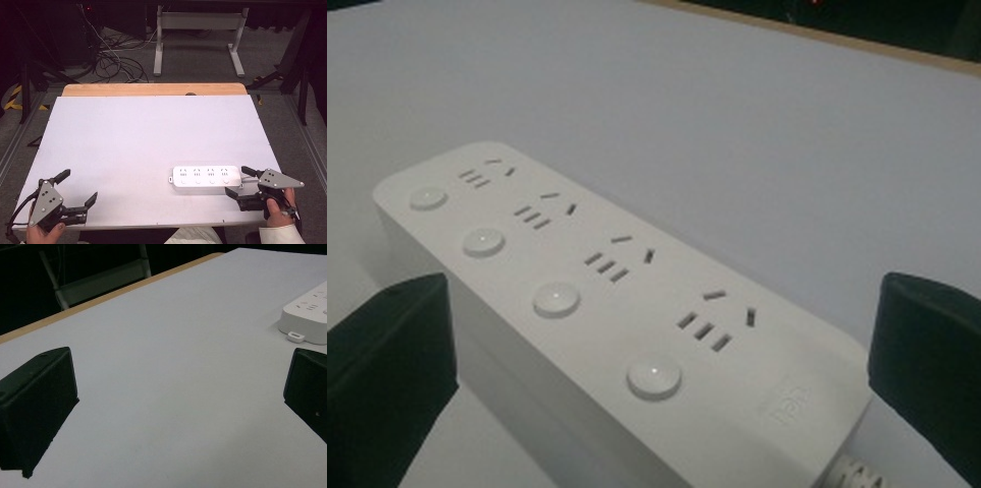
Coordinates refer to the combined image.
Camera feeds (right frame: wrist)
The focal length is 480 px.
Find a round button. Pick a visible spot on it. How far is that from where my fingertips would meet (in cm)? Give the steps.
Where the fingertips would meet: at (648, 300), depth ~ 11.2 cm
Round button: at (654, 377), depth ~ 13.0 cm
Forward = object depth - fingertip depth = 13.0 - 11.2 = 1.8 cm
Right of the fingertips ~ 0.3 cm
Down from the fingertips ~ 2.2 cm
Straight-line distance = sqrt(forward**2 + right**2 + down**2) = sqrt(1.8**2 + 0.3**2 + 2.2**2) = 2.9 cm
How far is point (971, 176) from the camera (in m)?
0.260
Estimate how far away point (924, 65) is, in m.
0.380
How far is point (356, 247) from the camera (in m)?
0.226
